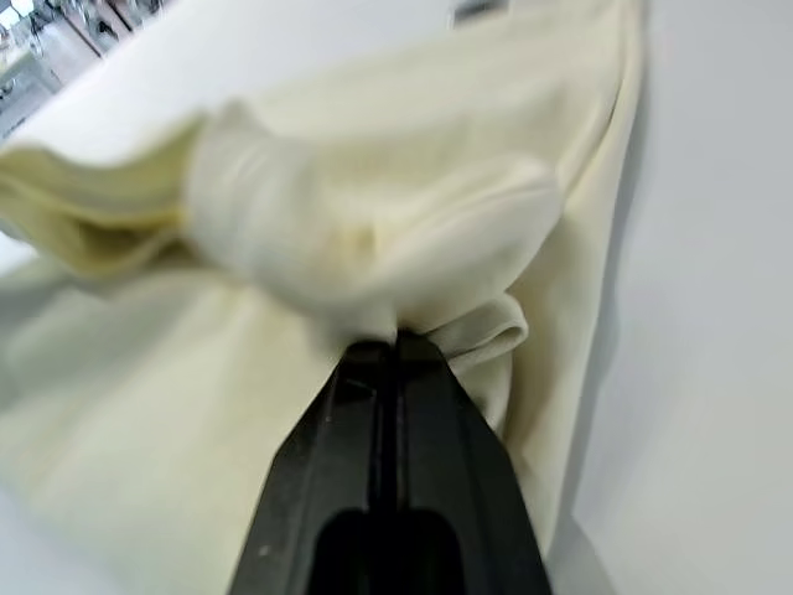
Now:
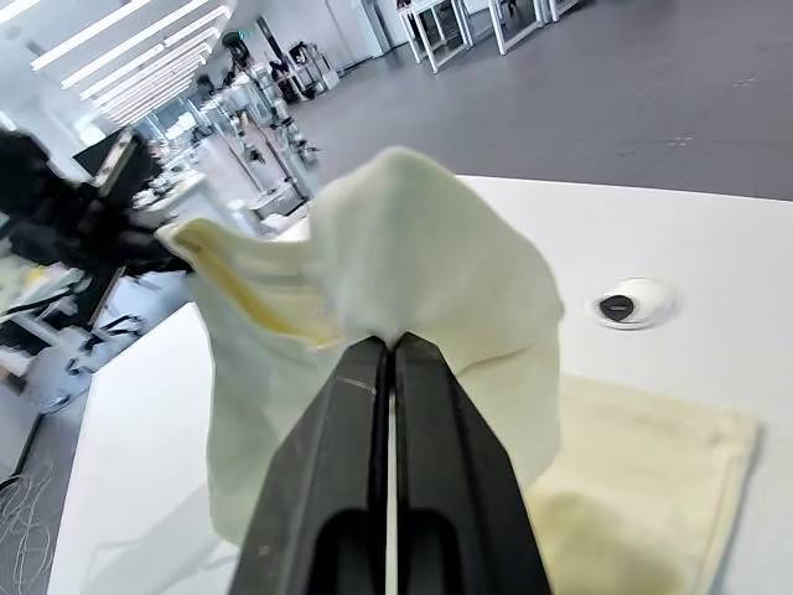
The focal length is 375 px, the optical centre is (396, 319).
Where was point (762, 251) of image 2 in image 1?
out of view
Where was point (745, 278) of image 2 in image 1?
out of view
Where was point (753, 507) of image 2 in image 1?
[666, 178]
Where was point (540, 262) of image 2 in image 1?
moved
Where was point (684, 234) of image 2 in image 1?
out of view
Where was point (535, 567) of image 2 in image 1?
on the gripper
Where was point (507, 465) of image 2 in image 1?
on the gripper
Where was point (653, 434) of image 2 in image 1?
[515, 128]
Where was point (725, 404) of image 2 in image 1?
[624, 65]
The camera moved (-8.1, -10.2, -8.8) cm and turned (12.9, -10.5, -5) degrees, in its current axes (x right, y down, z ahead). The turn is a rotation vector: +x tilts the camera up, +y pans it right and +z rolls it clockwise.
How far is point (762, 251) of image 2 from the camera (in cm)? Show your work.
Same point in image 1: out of view, so can't triangulate
Depth by eye ≈ 27.9 cm
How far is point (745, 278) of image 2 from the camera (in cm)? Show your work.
Same point in image 1: out of view, so can't triangulate
Depth by eye ≈ 27.0 cm
